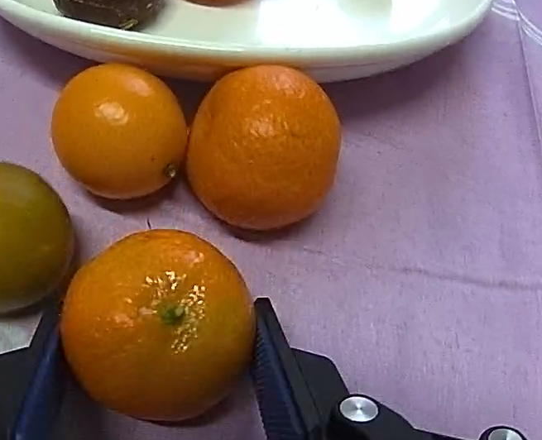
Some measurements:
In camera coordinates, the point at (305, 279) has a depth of 0.141 m.
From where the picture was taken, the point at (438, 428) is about 0.123 m away.
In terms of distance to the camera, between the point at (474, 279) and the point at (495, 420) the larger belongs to the point at (474, 279).
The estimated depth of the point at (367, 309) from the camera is 0.139 m.
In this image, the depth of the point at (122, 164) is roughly 0.125 m.
